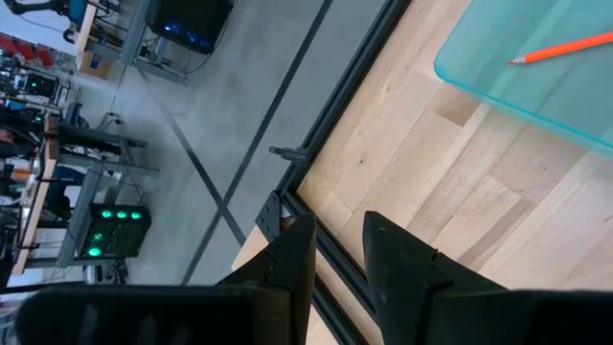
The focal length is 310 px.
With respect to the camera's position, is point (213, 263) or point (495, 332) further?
point (213, 263)

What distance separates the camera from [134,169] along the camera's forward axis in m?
3.040

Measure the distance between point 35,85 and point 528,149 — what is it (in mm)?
5841

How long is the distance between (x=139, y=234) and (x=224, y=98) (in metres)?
1.757

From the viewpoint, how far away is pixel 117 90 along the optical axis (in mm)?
4713

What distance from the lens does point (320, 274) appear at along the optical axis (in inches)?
15.77

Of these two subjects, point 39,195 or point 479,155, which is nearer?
point 479,155

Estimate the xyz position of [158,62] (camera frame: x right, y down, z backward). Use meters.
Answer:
(-1.425, -1.063, -2.906)

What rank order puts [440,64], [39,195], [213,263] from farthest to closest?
[39,195] → [213,263] → [440,64]

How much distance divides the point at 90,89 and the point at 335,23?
5052 millimetres

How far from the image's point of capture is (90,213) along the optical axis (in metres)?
2.857

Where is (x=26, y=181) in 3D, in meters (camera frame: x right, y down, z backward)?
(-2.508, 0.056, -2.715)

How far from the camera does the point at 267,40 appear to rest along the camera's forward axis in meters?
2.129

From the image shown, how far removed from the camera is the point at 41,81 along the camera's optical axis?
170.74 inches

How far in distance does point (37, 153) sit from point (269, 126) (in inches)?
87.30

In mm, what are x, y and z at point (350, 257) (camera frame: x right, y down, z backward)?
(50, 100, -379)

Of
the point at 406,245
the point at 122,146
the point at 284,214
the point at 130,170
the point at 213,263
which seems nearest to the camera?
the point at 406,245

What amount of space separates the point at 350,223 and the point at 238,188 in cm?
182.4

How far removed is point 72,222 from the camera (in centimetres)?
291.1

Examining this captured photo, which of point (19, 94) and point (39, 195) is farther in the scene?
point (19, 94)

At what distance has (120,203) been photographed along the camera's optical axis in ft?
10.704

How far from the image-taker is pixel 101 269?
345.5 cm

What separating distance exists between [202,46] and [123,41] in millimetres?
706
